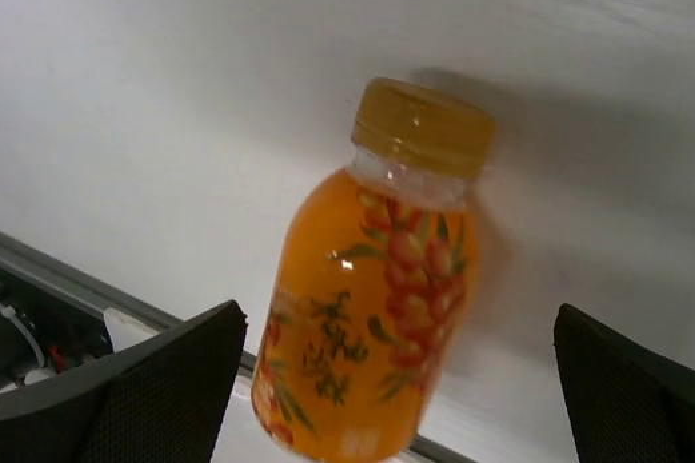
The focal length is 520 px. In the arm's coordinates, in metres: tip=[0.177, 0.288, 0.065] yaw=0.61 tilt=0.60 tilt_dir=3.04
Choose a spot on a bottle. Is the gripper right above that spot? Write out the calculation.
Bottle: pixel (376, 272)
Going straight down, the gripper lands at: (398, 315)
Offset right in the image: about -0.005 m
Offset up in the image: about 0.013 m
Image right, in the arm's axes = (cos(yaw), sin(yaw)) = (cos(0.61), sin(0.61)) = (0.820, 0.573)
Image up, in the arm's axes = (-sin(yaw), cos(yaw)) = (-0.573, 0.820)
Move = offset right * image right + offset up * image up = -0.005 * (0.820, 0.573) + 0.013 * (-0.573, 0.820) = (-0.012, 0.008) m
New position = tip + move = (0.177, 0.288) + (-0.012, 0.008) = (0.165, 0.296) m
Length of the move = sqrt((-0.012)^2 + 0.008^2) = 0.014 m
Lined up (within 0.02 m)? 0.014 < 0.02, so yes
